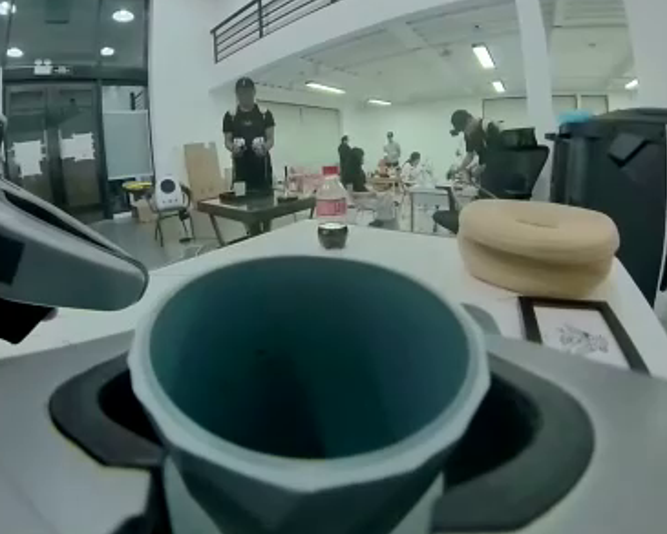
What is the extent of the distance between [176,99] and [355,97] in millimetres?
3893

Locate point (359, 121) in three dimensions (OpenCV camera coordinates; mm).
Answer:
(650, -3300, 5766)

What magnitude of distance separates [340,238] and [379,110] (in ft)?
19.99

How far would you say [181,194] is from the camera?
284.7 cm

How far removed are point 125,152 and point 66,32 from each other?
98.80 inches

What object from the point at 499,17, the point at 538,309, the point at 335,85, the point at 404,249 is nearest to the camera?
the point at 538,309

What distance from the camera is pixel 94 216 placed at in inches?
152.56

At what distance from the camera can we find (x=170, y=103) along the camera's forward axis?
4.02 m

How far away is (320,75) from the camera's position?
14.684ft

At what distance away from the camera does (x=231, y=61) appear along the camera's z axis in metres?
3.92

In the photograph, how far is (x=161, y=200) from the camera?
8.945 ft

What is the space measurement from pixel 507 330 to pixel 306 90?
6409 millimetres

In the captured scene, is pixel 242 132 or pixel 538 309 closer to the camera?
pixel 538 309

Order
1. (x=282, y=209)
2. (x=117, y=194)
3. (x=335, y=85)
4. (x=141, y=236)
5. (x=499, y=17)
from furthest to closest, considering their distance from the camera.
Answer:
(x=335, y=85), (x=117, y=194), (x=141, y=236), (x=499, y=17), (x=282, y=209)

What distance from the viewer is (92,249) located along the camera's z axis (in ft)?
0.33

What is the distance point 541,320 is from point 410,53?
4.58m

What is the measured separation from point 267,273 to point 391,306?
0.04 meters

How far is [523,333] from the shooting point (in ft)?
0.85

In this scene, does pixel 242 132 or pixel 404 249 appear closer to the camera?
pixel 404 249

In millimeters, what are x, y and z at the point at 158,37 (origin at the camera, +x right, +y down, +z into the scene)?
(-3227, -4055, 3308)

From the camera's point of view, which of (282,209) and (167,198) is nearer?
(282,209)

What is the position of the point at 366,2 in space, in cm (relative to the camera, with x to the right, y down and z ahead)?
(46.1, -292.7, 222.8)

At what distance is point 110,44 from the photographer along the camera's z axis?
9.644 feet
